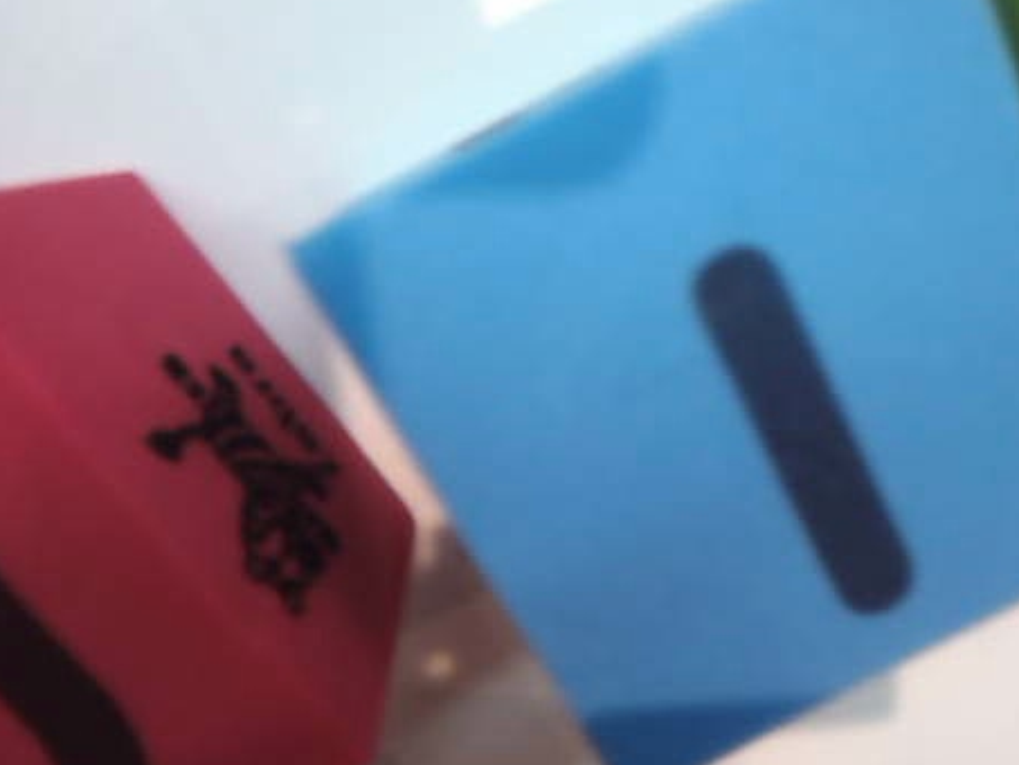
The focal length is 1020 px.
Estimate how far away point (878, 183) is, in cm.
6.8
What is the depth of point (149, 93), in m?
0.11
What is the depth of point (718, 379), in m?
0.07
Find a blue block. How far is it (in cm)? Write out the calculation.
Pixel: (732, 343)
Edge pixels: (615, 69), (917, 648)
Size in the image = √((917 - 615)² + (648 - 69)²) = 653 px
True size ≈ 4.8 cm
Distance from the camera = focal length × true size / size in the image = 1020 × 4.8 / 653 = 7.5 cm
